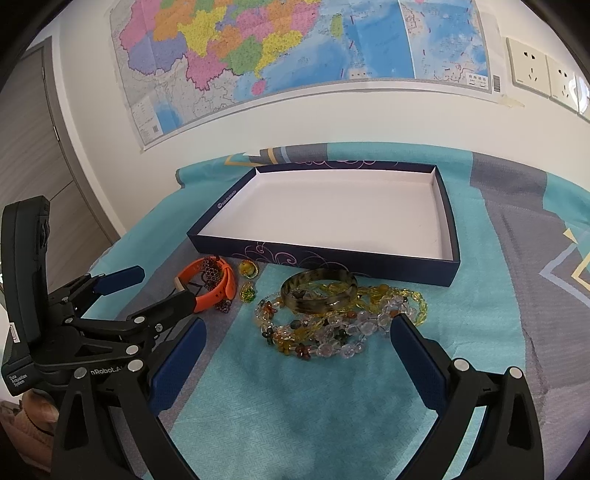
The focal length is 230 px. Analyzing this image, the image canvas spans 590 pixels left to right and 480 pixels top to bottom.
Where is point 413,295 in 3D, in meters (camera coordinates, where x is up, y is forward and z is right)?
(-0.033, 0.162, 0.093)

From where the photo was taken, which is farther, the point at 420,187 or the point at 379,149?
the point at 379,149

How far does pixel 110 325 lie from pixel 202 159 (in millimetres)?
532

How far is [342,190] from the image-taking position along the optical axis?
11.97 inches

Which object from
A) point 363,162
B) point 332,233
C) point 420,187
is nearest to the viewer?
point 332,233

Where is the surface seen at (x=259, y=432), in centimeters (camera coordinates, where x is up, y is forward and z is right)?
(-11.8, 11.5, -2.5)

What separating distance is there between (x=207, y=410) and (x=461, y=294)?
22.3cm

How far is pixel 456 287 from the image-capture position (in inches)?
6.23

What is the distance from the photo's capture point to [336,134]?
0.354 meters

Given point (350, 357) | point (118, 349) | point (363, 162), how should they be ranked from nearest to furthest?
1. point (118, 349)
2. point (350, 357)
3. point (363, 162)

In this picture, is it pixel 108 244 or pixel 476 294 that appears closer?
pixel 476 294

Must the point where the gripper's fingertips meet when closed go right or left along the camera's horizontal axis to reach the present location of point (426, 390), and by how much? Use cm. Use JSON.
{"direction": "right", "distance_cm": 4.8}

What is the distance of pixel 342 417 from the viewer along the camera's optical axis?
0.374ft

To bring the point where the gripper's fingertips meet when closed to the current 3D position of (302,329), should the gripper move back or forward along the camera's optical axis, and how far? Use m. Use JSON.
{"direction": "forward", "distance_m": 0.030}

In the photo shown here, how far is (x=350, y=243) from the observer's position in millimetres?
227

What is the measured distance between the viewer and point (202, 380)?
151mm

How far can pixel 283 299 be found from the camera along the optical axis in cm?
18.1

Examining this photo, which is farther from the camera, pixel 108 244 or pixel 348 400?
pixel 108 244

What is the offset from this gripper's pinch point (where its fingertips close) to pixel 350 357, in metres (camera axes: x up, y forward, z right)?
(-0.035, 0.014, 0.036)

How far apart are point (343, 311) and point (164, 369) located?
124 mm

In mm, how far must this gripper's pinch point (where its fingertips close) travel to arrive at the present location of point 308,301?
31

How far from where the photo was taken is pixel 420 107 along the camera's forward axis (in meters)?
0.260

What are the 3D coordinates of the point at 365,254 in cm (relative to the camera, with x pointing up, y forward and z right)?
(0.0, 17.4, 5.5)

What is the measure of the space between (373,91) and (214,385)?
0.427 metres

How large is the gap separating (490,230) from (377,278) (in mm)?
162

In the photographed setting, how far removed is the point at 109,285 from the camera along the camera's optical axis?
0.522 feet

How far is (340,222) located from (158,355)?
0.742ft
